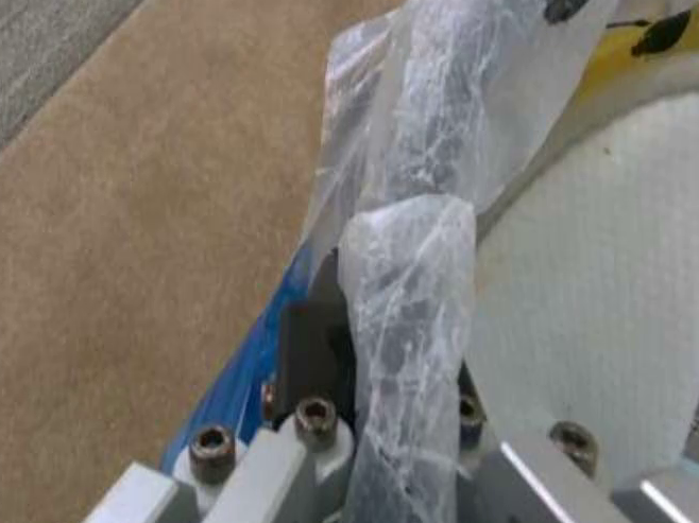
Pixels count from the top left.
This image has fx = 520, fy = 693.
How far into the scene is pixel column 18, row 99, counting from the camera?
0.530 m
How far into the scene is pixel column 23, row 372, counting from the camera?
0.407 m
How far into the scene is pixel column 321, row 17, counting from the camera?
0.719 m
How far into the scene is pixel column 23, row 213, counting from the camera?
0.471 m
